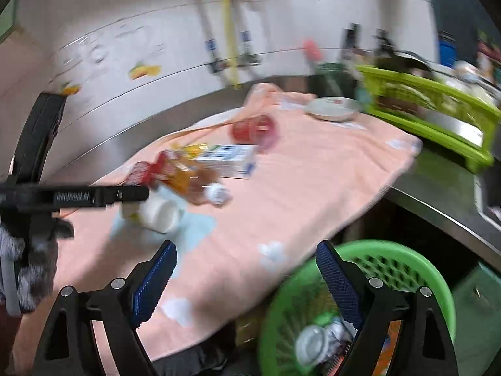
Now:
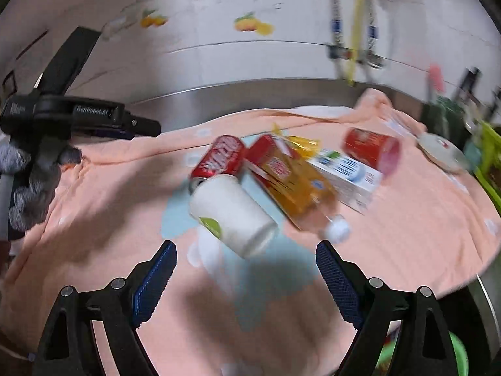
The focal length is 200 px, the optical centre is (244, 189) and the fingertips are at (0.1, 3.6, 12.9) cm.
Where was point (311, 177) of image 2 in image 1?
[187, 166]
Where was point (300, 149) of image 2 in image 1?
[191, 153]
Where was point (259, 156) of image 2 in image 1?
[159, 167]
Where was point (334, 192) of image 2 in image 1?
[208, 170]
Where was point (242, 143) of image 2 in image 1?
[149, 163]
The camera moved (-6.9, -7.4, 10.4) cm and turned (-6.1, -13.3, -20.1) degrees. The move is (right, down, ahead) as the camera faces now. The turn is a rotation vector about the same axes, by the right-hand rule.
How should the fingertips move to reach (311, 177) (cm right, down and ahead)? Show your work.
In image 1: (187, 166)
Lens distortion: too large to triangulate
Depth by eye ≈ 21.8 cm
Right of the camera ≈ 7.6 cm
Down from the camera ≈ -1.3 cm
Offset = (right, down, depth) - fingertips = (7.6, -1.3, 21.8) - (0.1, 3.6, 12.9) = (7.5, -4.9, 8.9) cm
Between the fingers? no
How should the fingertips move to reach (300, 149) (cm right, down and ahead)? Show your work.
In image 1: (191, 153)
Lens distortion: too large to triangulate
Depth by eye ≈ 31.7 cm
Right of the camera ≈ 9.3 cm
Down from the camera ≈ -6.5 cm
Offset = (right, down, depth) - fingertips = (9.3, -6.5, 31.7) - (0.1, 3.6, 12.9) = (9.2, -10.1, 18.8) cm
Between the fingers? no
